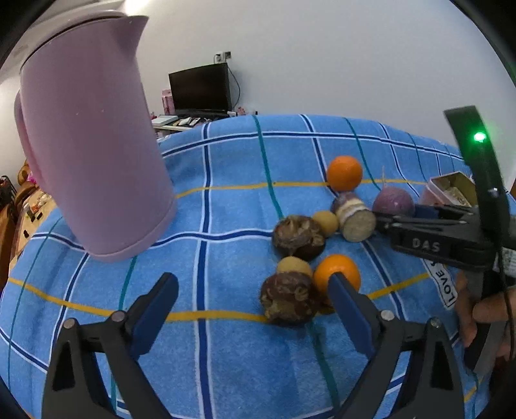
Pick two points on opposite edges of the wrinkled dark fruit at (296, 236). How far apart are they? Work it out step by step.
Real size ≈ 4.4 cm
Opposite edges: (273, 232), (325, 242)
Size in the image = √((325 − 273)² + (242 − 232)²) = 53 px
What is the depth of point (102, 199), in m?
0.129
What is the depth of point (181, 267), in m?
0.153
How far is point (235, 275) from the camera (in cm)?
14.8
